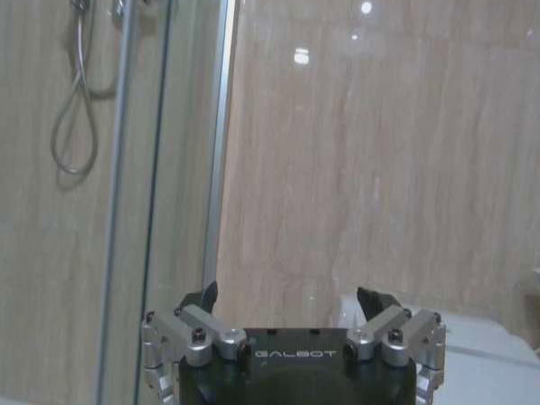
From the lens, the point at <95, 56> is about 35 inches away.
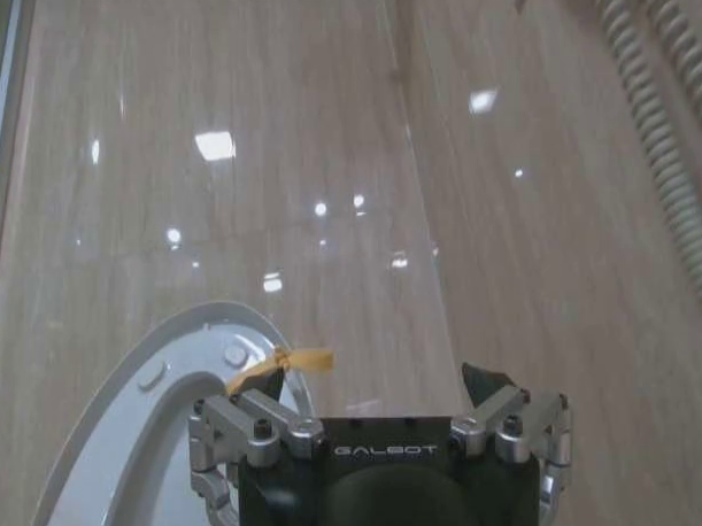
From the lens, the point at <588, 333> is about 14 inches away.
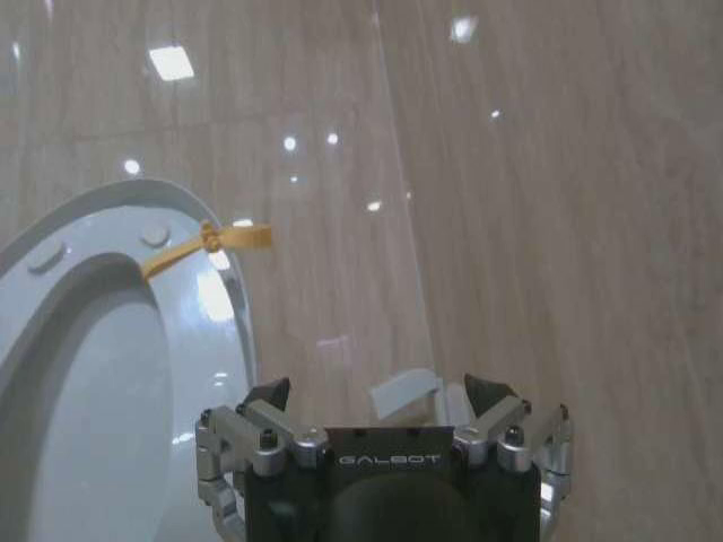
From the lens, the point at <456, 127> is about 20 inches away.
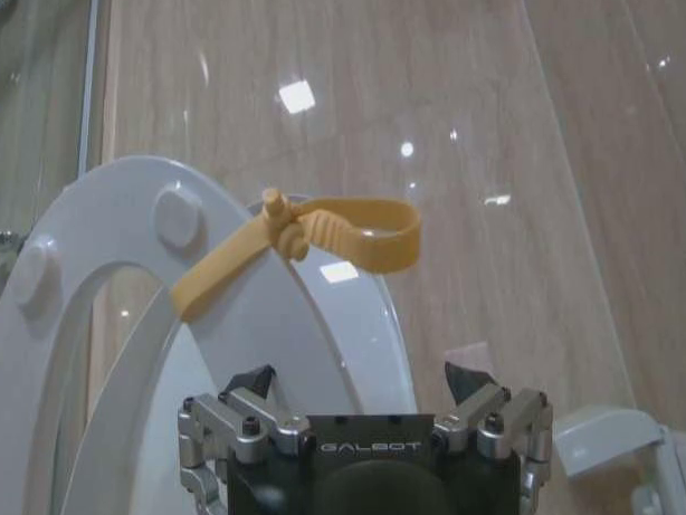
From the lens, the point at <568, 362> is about 22 inches away.
